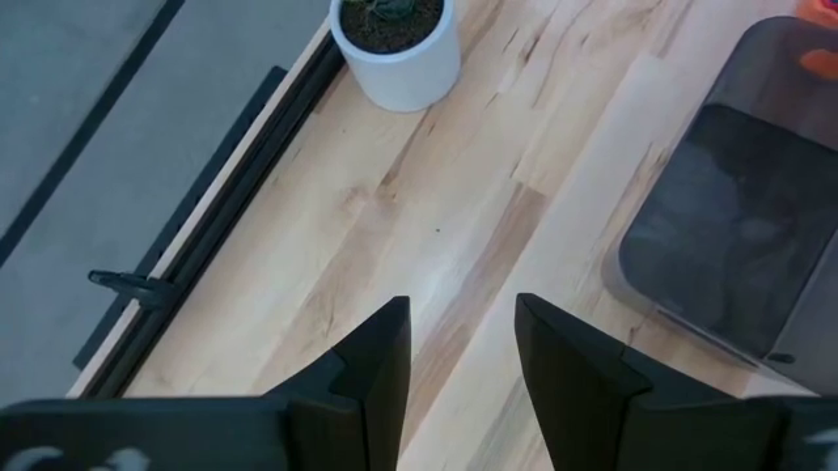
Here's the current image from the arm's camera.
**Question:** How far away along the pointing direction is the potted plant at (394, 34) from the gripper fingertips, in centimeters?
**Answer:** The approach-axis offset between the TCP and the potted plant at (394, 34) is 24.9 centimeters.

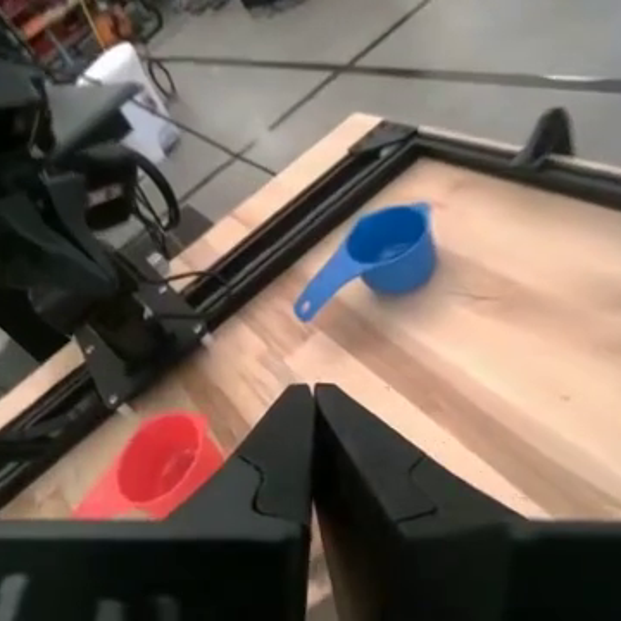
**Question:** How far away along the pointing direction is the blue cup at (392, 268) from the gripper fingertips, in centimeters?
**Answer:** The approach-axis offset between the TCP and the blue cup at (392, 268) is 35.2 centimeters.

